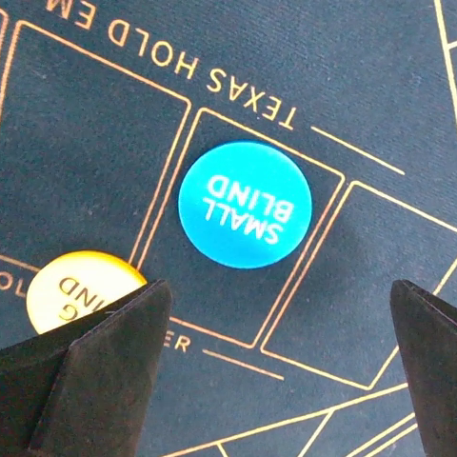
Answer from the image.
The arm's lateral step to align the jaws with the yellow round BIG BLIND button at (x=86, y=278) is 7.9 cm to the left.
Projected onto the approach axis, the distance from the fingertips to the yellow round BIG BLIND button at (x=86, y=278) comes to 0.9 cm.
